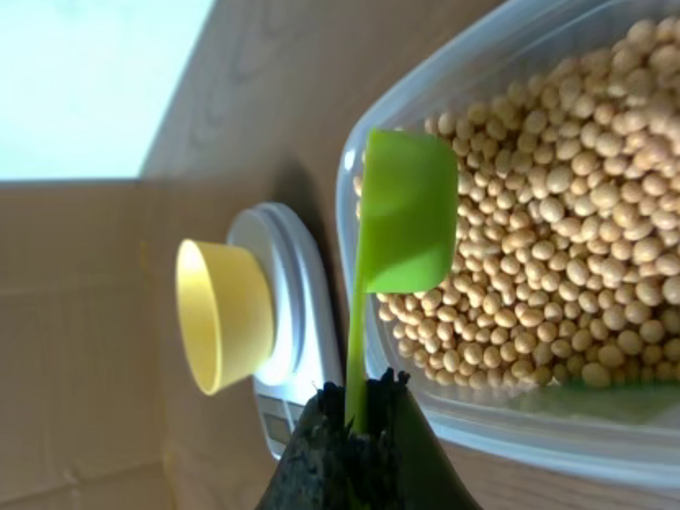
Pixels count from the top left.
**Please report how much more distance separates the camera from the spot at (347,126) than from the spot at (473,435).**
around 0.189 metres

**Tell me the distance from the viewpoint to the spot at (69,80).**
around 0.706 metres

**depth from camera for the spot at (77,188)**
around 1.106 metres

